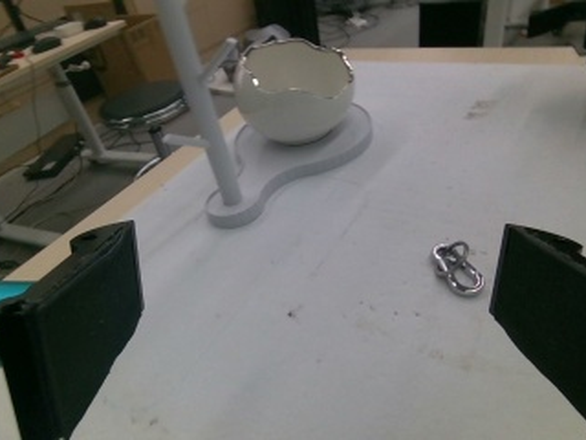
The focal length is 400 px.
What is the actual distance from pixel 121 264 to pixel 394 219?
0.303m

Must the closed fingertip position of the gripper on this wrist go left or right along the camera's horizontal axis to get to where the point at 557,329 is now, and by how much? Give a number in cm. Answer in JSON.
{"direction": "right", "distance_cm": 4.5}

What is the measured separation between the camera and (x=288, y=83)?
484mm

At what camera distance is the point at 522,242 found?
0.284 feet

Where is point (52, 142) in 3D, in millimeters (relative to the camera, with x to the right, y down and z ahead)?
(-1342, -434, 2149)

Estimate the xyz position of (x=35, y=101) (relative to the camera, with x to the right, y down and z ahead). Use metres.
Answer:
(-1.126, -0.517, 1.682)

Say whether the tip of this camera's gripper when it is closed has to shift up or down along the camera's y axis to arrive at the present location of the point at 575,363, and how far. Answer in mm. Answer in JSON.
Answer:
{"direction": "down", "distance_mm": 18}

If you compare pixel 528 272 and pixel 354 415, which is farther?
pixel 354 415

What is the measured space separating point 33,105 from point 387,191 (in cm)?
184.2

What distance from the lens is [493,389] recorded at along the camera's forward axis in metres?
0.229

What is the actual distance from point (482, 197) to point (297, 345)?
0.214 metres

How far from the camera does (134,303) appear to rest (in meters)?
0.084

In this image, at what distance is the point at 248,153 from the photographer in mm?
470

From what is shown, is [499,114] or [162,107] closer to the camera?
[499,114]

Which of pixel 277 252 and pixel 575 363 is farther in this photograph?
pixel 277 252

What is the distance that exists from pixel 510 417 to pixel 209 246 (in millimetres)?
260

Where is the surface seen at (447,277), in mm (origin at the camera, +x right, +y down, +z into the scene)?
(112, 42, 294)

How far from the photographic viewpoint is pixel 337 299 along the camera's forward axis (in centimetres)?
29.7

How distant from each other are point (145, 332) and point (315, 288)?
13.6 centimetres

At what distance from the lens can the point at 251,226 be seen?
382mm

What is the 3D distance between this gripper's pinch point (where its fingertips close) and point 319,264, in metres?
0.216

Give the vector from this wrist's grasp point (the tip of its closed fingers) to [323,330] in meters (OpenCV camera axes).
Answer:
(0.016, 0.070, 0.164)

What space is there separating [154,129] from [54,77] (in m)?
0.685

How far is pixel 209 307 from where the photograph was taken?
1.021 ft

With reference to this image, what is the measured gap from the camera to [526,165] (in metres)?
0.383

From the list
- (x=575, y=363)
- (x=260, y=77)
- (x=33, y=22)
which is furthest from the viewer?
(x=33, y=22)

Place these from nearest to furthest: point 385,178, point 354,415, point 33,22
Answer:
1. point 354,415
2. point 385,178
3. point 33,22
